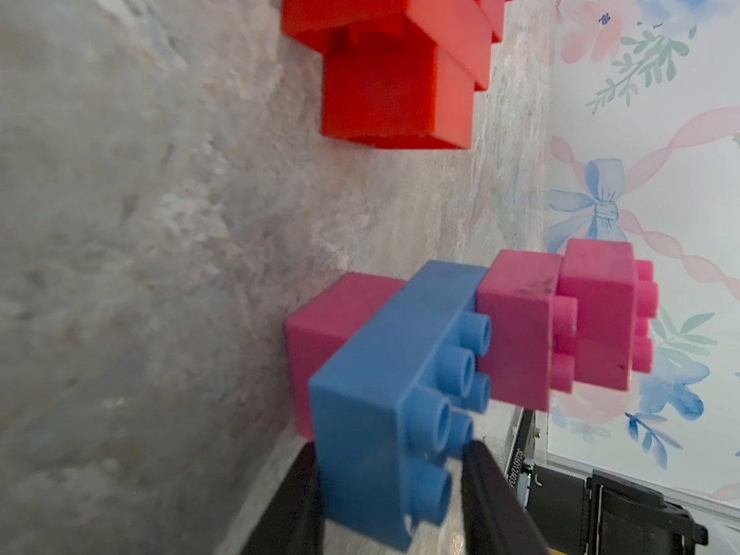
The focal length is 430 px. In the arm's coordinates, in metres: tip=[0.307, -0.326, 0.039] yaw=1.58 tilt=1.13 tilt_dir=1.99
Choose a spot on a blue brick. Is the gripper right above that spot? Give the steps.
Blue brick: pixel (388, 408)
Spot straight below the gripper: (313, 429)
Error right in the picture ≈ -0.021 m, ignoring height (the point only appears right of the landing spot because of the viewpoint)
Error up in the picture ≈ 0.022 m
Picture right, in the arm's axes = (cos(yaw), sin(yaw)) = (cos(1.58), sin(1.58)) = (-0.009, 1.000)
Picture up, in the arm's axes = (-sin(yaw), cos(yaw)) = (-1.000, -0.009)
Move = error right · picture right + error up · picture up = -0.021 · (-0.009, 1.000) + 0.022 · (-1.000, -0.009) = (-0.022, -0.021) m
Target = tip + move = (0.307, -0.326) + (-0.022, -0.021) = (0.285, -0.347) m
Distance to move = √((-0.022)² + (-0.021)²) = 0.030 m
Lined up (within 0.02 m)? 0.030 ≥ 0.02, so no
